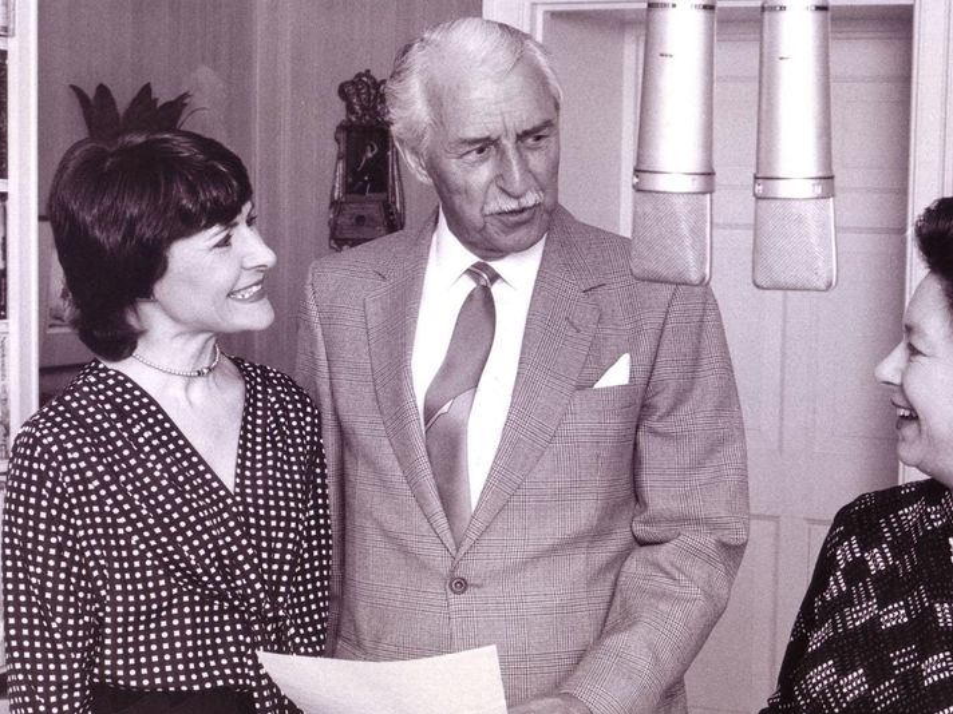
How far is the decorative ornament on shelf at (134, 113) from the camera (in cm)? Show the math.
Opposite edges: (80, 111), (190, 108)
Physical span ≈ 29.4 cm
Span in pixels = √((190 - 80)² + (111 - 108)²) = 110 px
Focal length ≈ 1620 px
Distance = focal length × physical span / span in pixels = 1620 × 29.4 / 110 = 433.0 cm
